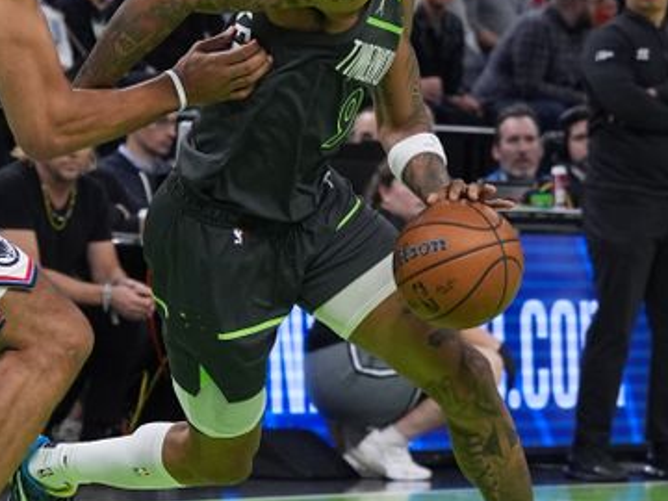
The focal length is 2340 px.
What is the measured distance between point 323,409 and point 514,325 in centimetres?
117

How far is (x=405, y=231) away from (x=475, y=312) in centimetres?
37

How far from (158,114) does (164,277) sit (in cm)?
98

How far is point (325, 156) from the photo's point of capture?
633cm

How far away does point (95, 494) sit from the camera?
34.0 feet

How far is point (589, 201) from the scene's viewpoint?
11178 millimetres

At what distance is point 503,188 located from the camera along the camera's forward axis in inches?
489

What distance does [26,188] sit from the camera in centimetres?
1062

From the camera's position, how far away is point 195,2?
5883 millimetres

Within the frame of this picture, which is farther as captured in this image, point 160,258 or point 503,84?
point 503,84

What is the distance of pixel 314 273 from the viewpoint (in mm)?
6297

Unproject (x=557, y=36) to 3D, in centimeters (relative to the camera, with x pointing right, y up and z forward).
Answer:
(140, 134, 1467)

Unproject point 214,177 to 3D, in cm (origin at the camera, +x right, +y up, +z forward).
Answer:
(-32, 20, 626)

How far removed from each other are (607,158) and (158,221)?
508 centimetres

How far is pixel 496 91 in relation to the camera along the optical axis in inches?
581

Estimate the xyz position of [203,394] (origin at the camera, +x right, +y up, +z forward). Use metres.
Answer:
(-0.36, -0.39, 6.40)

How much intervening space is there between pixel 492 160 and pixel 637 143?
9.88ft

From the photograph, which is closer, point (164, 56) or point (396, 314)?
point (396, 314)

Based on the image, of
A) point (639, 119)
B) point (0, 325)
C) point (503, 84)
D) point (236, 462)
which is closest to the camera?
point (0, 325)

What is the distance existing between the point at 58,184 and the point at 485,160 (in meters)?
3.96

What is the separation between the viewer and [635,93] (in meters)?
10.8

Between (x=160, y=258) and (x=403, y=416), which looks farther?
(x=403, y=416)

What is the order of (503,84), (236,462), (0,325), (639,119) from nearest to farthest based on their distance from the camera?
(0,325), (236,462), (639,119), (503,84)
